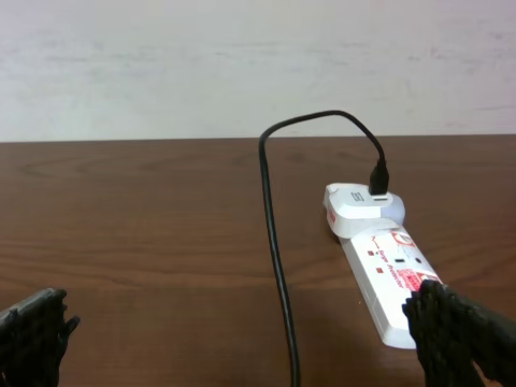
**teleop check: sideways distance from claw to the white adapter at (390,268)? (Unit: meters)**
Right 0.139 m

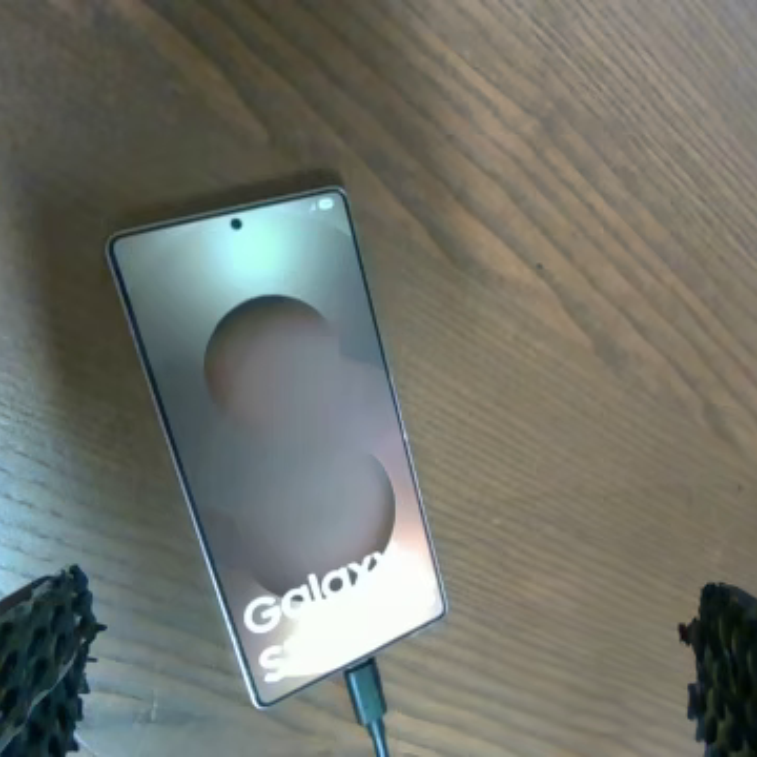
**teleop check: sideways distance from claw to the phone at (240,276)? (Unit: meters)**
Left 0.051 m

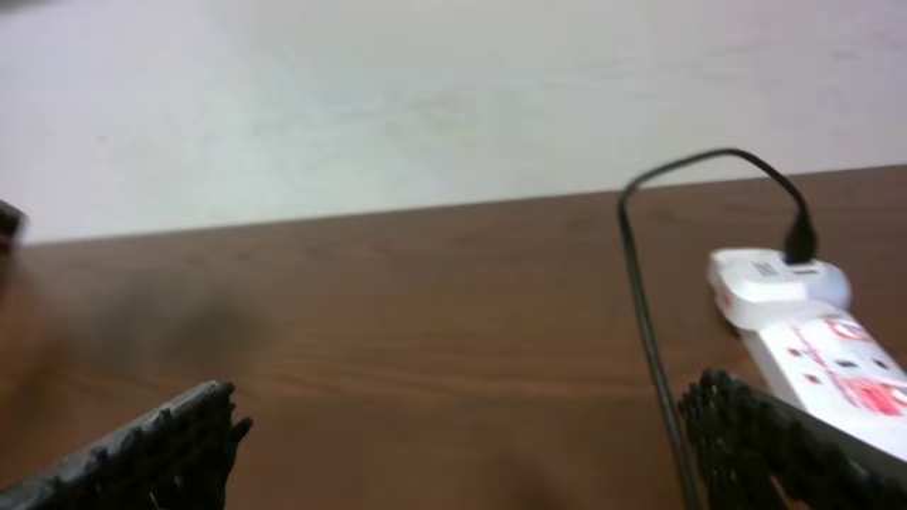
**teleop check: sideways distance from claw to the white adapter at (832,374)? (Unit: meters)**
Right 0.219 m

